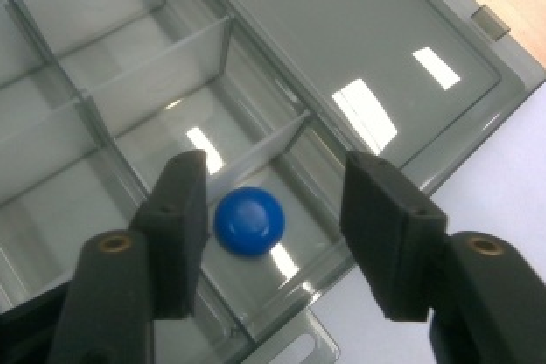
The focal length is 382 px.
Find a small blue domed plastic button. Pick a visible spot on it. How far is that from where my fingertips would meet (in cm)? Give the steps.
Where the fingertips would meet: pixel (271, 176), depth ≈ 11.2 cm
Small blue domed plastic button: pixel (251, 223), depth ≈ 15.2 cm
Ahead = object depth - fingertip depth = 15.2 - 11.2 = 4.0 cm
Right of the fingertips ≈ -0.5 cm
Down from the fingertips ≈ 2.1 cm
Distance = sqrt(ahead^2 + right^2 + down^2) = sqrt(4.0^2 + (-0.5)^2 + 2.1^2) = 4.5 cm
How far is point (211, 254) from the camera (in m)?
0.153
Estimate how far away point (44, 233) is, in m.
0.148
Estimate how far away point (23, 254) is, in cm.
14.5
